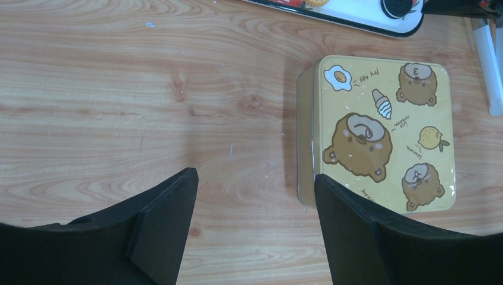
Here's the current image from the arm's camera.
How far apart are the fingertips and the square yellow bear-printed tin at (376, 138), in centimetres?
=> 20
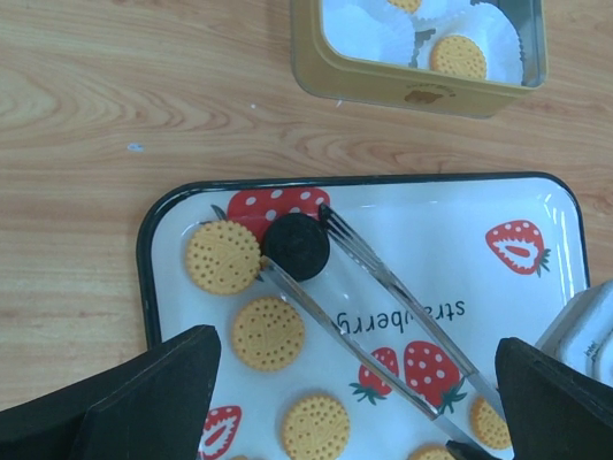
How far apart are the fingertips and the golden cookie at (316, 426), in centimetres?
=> 20
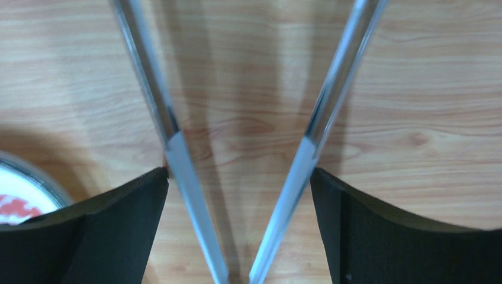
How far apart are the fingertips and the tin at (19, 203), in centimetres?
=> 14
